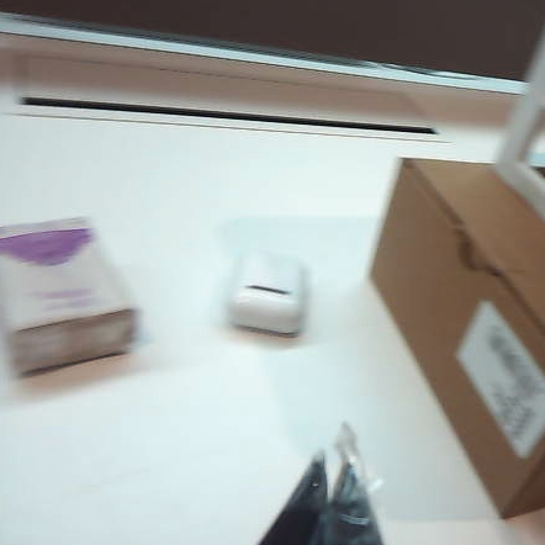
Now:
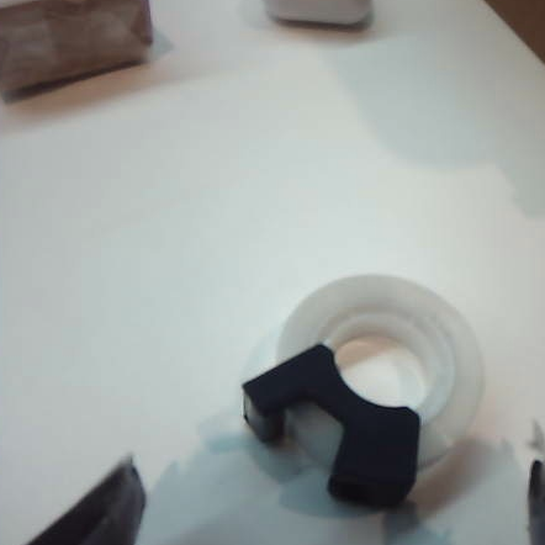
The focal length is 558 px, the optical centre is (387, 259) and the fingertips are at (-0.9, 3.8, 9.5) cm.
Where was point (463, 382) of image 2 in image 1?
out of view
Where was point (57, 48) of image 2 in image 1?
[65, 348]
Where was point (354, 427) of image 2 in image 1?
out of view
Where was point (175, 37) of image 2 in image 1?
[155, 332]
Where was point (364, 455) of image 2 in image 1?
out of view
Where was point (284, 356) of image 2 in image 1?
out of view
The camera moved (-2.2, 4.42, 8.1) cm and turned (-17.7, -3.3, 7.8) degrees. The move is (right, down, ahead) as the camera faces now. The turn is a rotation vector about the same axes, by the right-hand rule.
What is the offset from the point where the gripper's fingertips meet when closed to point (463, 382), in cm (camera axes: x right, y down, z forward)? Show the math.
Same point in image 1: out of view, so can't triangulate
Depth by eye ≈ 13.7 cm
Right of the camera = (x − centre x) × depth / focal length = (463 − 387) × 13.7 / 558 = 1.9 cm
Down from the camera = (y − centre y) × depth / focal length = (382 − 259) × 13.7 / 558 = 3.0 cm
Offset = (right, down, depth) − fingertips = (1.9, 3.0, 13.7) − (-0.9, 3.8, 9.5) = (2.8, -0.8, 4.2) cm
Between the fingers? no
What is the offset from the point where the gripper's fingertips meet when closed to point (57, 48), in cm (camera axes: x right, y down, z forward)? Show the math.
Same point in image 1: (65, 348)
Lens distortion: small
With the camera's turn undone = (65, 348) rotated by (17.7, 3.3, -7.8) degrees = (113, 214)
Shift in y = 214 − 48 = 166 px
Pixels from centre = 214 − 259 = -45 px
Depth = (focal length × move down − pixels from centre × move ahead) / shift = (558 × 4.42 − (-45) × 8.1) / 166 = (2466.36 − (-364.5)) / 166 = 2830.86 / 166 = 17.1 cm
Right of the camera = (x − centre x) × depth / focal length = (57 − 387) × 17.1 / 558 = -10.1 cm
Down from the camera = (y − centre y) × depth / focal length = (48 − 259) × 17.1 / 558 = -6.5 cm
Offset = (right, down, depth) − fingertips = (-10.1, -6.5, 17.1) − (-0.9, 3.8, 9.5) = (-9.2, -10.3, 7.6) cm
Between the fingers? no
